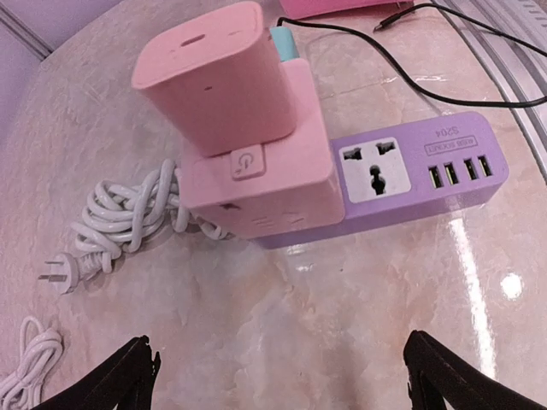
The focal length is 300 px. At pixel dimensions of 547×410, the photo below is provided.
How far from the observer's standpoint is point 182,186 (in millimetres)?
114

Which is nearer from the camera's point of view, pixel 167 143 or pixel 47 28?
pixel 167 143

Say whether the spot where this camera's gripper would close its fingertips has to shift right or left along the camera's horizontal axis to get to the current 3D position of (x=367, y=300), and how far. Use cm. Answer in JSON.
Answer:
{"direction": "right", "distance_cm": 5.2}

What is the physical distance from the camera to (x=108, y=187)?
7.81 inches

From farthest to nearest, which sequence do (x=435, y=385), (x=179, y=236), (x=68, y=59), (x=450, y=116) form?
(x=68, y=59) → (x=179, y=236) → (x=450, y=116) → (x=435, y=385)

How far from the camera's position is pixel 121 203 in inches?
7.88

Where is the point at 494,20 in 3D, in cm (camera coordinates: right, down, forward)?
(20.7, -17.4, 19.3)

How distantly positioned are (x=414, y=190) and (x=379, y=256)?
0.150 feet

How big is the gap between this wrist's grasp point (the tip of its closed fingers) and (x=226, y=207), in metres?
0.056

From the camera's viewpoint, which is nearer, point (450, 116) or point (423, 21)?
point (450, 116)

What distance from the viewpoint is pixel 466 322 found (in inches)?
5.48

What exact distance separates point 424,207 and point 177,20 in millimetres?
371

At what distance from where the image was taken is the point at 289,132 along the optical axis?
0.342ft

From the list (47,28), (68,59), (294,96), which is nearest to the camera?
(294,96)

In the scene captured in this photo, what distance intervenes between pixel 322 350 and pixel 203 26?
0.549 feet

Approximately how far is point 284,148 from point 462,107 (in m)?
0.161

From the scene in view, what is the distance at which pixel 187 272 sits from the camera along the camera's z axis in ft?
0.669

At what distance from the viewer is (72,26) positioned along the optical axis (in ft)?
1.729

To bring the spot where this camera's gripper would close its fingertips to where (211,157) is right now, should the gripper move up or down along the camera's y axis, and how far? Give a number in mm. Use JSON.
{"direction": "up", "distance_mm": 69}

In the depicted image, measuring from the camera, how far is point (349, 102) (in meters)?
0.209

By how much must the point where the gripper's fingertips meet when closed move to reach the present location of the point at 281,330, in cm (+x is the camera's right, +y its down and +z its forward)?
(0.3, 2.4, 7.7)

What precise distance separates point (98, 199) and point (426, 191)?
0.213m

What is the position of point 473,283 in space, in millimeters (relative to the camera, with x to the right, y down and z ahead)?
(115, 45, 145)

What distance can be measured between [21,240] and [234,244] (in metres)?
0.315

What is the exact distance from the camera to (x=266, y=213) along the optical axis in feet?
0.396

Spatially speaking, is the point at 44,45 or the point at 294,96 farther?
the point at 44,45

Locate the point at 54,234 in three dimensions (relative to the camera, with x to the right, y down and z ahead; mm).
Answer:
(-241, 32, 270)
